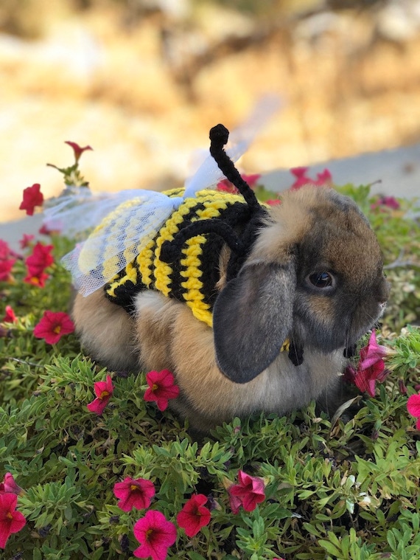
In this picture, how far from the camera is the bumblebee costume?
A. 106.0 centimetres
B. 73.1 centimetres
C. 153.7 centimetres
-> B
